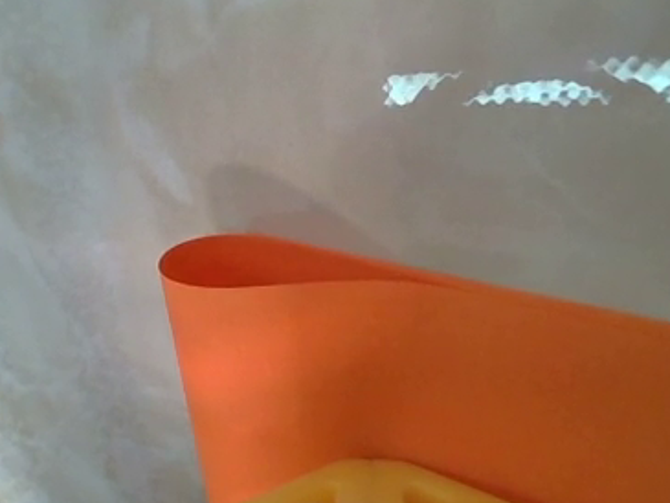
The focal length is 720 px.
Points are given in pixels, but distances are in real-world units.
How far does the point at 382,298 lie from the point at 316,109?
2.3 centimetres

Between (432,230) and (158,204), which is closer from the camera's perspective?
(432,230)

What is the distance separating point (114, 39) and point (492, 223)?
62 millimetres

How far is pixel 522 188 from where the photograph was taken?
68 mm

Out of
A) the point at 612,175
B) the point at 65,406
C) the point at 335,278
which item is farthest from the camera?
the point at 65,406

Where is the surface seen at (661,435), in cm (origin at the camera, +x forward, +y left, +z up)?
(6.4, -2.9, -1.7)

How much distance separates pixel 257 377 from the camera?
0.094 m

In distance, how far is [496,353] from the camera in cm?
7.2

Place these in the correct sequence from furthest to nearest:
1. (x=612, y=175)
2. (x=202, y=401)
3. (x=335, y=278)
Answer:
(x=202, y=401) > (x=335, y=278) > (x=612, y=175)

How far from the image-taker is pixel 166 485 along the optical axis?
0.433 ft

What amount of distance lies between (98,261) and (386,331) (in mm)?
64

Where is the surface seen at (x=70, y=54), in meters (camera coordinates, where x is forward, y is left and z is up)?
(0.110, 0.040, 0.030)

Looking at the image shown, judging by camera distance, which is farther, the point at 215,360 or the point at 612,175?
the point at 215,360

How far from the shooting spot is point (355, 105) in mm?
78

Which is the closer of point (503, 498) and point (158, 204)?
point (503, 498)

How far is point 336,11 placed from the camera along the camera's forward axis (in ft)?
0.249

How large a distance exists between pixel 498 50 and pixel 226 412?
2.42 inches

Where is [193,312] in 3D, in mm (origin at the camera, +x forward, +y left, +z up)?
(96, 18, -8)

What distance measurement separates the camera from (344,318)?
0.269 feet

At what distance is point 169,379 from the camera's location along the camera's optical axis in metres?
0.120

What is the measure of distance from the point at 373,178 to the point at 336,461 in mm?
36

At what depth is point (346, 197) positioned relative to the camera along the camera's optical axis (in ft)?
0.272
